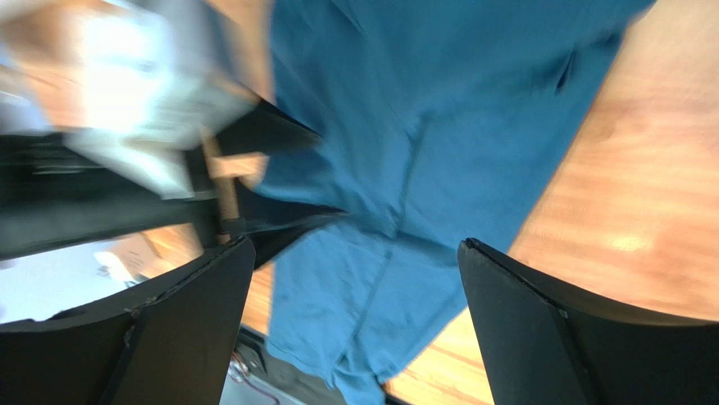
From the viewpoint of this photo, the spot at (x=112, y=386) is 7 centimetres away.
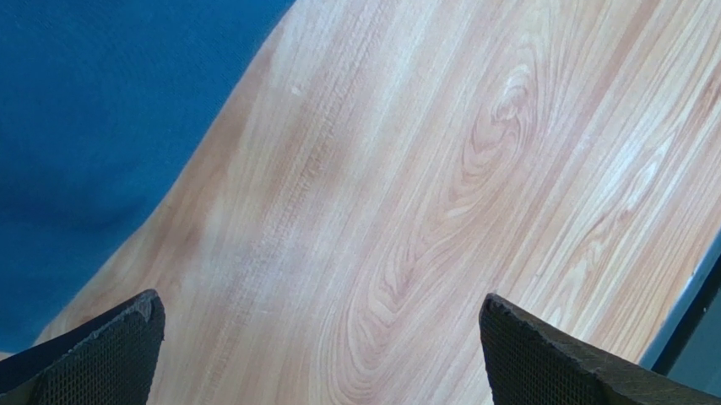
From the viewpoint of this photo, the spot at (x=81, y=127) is 15 centimetres away.
